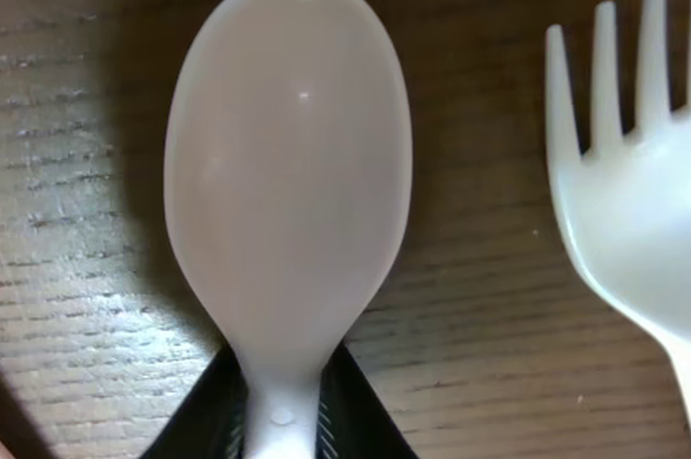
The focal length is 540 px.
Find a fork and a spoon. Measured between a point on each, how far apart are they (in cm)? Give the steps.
Fork: pixel (655, 197), depth: about 7.8 cm
Spoon: pixel (288, 143), depth: about 7.4 cm
Offset in the image plane: about 5.4 cm
Depth offset = 7.8 - 7.4 = 0.4 cm
Straight-line distance = sqrt(offset in the image plane^2 + depth offset^2) = sqrt(5.4^2 + 0.4^2) = 5.4 cm
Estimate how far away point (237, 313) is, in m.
0.084
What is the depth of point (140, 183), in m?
0.081
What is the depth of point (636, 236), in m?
0.081
